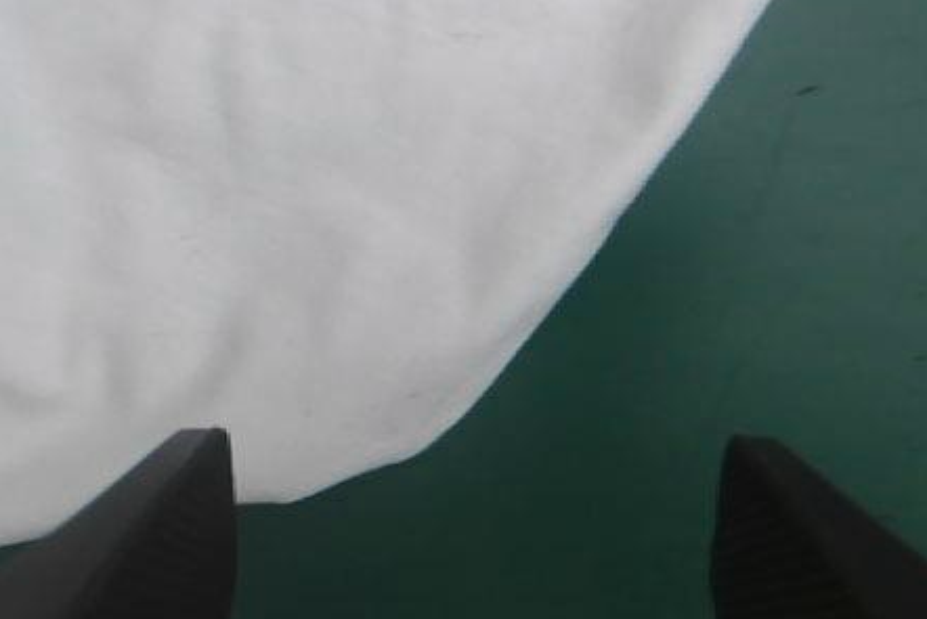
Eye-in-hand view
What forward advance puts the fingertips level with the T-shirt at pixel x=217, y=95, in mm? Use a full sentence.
The forward distance from the fingertips along the gripper's pointing direction to the T-shirt at pixel x=217, y=95 is 88 millimetres.

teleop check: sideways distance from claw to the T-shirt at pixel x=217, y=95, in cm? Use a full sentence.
To be in line with the T-shirt at pixel x=217, y=95, the fingertips should slide 4.8 centimetres left.

